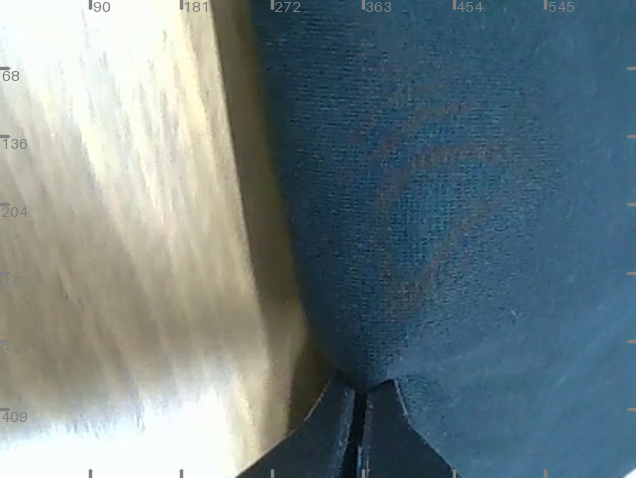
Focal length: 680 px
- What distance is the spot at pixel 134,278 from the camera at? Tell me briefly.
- About 138 millimetres.
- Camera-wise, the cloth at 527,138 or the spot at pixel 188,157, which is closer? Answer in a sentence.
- Pretty sure it's the spot at pixel 188,157.
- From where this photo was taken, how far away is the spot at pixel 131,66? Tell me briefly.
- Depth: 124 millimetres.
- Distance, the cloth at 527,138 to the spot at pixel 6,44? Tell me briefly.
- Around 112 millimetres, point to point.
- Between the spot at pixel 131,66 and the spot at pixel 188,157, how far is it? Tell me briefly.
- About 19 millimetres apart.
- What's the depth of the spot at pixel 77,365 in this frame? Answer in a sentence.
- The depth is 135 millimetres.
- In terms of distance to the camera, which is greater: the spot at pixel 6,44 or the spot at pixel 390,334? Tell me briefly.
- Probably the spot at pixel 390,334.
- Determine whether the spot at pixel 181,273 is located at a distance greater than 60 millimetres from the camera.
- yes
